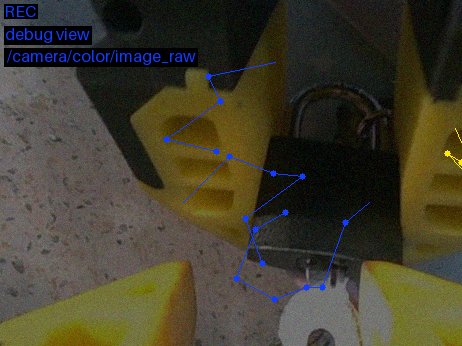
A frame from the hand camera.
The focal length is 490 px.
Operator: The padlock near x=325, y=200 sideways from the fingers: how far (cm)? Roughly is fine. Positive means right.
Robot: 1
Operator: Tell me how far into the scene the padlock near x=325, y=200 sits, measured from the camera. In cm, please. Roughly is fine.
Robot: 10
